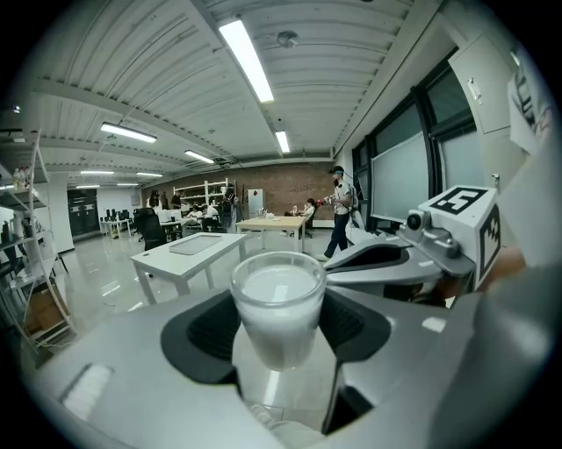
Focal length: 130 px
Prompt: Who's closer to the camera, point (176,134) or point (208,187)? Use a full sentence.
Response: Comparing point (176,134) with point (208,187), the nearer to the camera is point (176,134).

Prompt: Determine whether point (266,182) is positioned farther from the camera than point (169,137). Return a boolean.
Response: true

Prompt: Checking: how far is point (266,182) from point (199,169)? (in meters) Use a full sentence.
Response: Point (266,182) and point (199,169) are 2.88 metres apart.

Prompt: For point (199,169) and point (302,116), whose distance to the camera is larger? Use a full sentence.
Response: Between point (199,169) and point (302,116), the one lying at greater depth is point (199,169).

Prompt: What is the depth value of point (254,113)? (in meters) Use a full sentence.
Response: The depth at point (254,113) is 2.02 metres.

